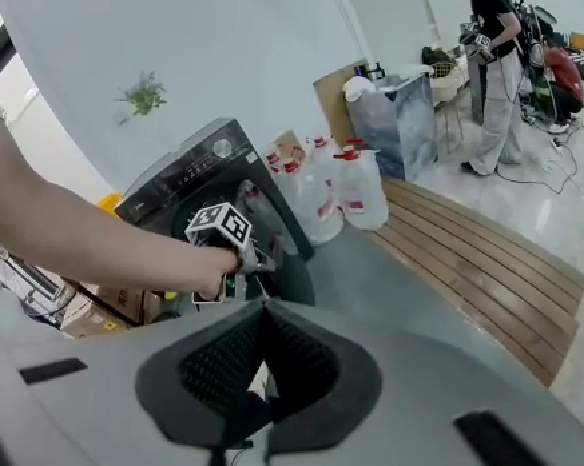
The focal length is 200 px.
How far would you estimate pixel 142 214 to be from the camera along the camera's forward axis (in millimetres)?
638

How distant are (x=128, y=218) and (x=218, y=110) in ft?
3.091

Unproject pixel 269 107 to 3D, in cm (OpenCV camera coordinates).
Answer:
(-14.6, -89.7, 127.8)

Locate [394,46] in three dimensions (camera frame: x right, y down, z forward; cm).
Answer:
(123.4, -201.3, 161.1)

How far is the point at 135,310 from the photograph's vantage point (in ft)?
4.172

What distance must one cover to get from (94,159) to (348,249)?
1715 millimetres

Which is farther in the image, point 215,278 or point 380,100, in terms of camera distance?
point 380,100

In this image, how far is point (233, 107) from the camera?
117.2 cm

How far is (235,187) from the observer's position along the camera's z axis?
741mm

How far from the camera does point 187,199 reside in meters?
0.681

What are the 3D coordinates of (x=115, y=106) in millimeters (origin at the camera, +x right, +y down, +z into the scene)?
(-1094, -775, 832)

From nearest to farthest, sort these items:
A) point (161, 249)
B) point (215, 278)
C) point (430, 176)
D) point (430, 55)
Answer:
point (161, 249) → point (215, 278) → point (430, 176) → point (430, 55)

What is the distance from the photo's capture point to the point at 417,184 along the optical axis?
1.488 m

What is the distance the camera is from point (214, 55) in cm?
94.7

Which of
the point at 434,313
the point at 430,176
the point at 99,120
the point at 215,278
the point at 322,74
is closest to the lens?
the point at 215,278

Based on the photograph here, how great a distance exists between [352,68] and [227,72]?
105.8 centimetres

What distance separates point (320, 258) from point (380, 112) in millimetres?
1113

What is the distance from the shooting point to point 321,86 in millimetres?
1354

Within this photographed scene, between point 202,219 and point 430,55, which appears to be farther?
point 430,55

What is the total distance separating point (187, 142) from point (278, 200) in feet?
1.661

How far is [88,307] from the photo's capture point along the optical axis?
2.912ft

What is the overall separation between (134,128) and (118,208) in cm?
77.3

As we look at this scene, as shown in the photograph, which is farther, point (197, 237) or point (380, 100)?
point (380, 100)
